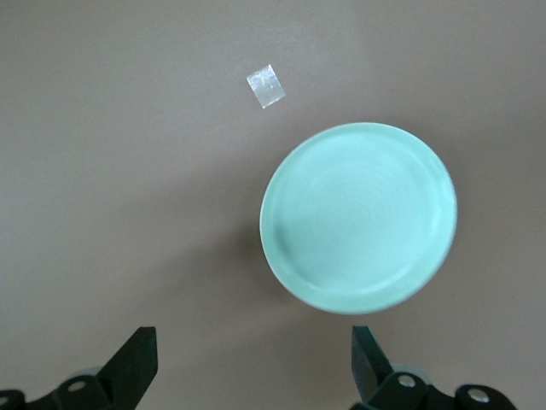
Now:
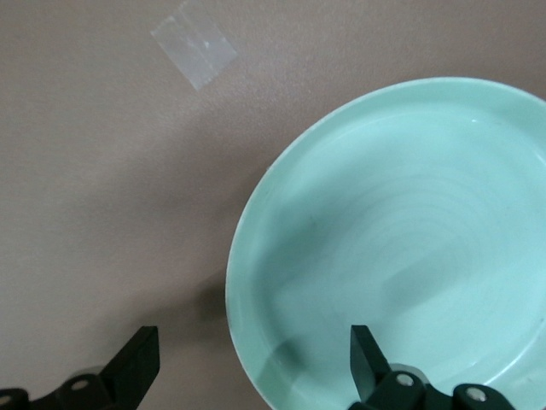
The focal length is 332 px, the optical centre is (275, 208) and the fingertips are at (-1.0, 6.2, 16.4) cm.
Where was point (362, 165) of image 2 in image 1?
[336, 157]
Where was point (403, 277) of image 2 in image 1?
[349, 218]
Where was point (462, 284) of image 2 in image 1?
[379, 227]
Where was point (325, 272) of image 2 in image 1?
[311, 209]
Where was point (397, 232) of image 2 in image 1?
[348, 195]
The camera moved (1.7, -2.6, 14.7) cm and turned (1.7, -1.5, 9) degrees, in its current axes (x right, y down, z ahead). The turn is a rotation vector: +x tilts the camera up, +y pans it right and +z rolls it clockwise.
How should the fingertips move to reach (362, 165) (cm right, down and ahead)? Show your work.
Same point in image 1: (336, 157)
Lens distortion: small
Corrected for the turn = (336, 157) rotated by (-1.7, 1.5, -9) degrees = (337, 157)
Disparity in x = 337 - 362 = -25 px
Pixels from centre = 337 - 275 = 62 px
Depth = (focal length * move right - pixels from centre * move ahead) / disparity = (332 * 1.7 - 62 * 14.7) / (-25) = (564.4 - 911.4) / (-25) = -347 / (-25) = 13.9 cm
Right of the camera = (x - centre x) * depth / focal length = (362 - 275) * 13.9 / 332 = 3.6 cm
Down from the camera = (y - centre y) * depth / focal length = (165 - 208) * 13.9 / 332 = -1.8 cm
Offset = (right, down, depth) - fingertips = (3.6, -1.8, 13.9) - (-1.0, 6.2, 16.4) = (4.6, -8.0, -2.5) cm
Would the fingertips close on that exact spot? no
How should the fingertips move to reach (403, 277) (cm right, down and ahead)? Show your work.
Same point in image 1: (349, 218)
Lens distortion: small
Corrected for the turn = (349, 218) rotated by (-1.7, 1.5, -9) degrees = (360, 215)
Disparity in y = 215 - 277 = -62 px
Pixels from centre = 215 - 208 = 7 px
Depth = (focal length * move down - pixels from centre * move ahead) / disparity = (332 * (-2.6) - 7 * 14.7) / (-62) = (-863.2 - 102.9) / (-62) = -966.1 / (-62) = 15.6 cm
Right of the camera = (x - centre x) * depth / focal length = (403 - 275) * 15.6 / 332 = 6.0 cm
Down from the camera = (y - centre y) * depth / focal length = (277 - 208) * 15.6 / 332 = 3.2 cm
Offset = (right, down, depth) - fingertips = (6.0, 3.2, 15.6) - (-1.0, 6.2, 16.4) = (7.0, -3.0, -0.8) cm
Would the fingertips close on that exact spot? no
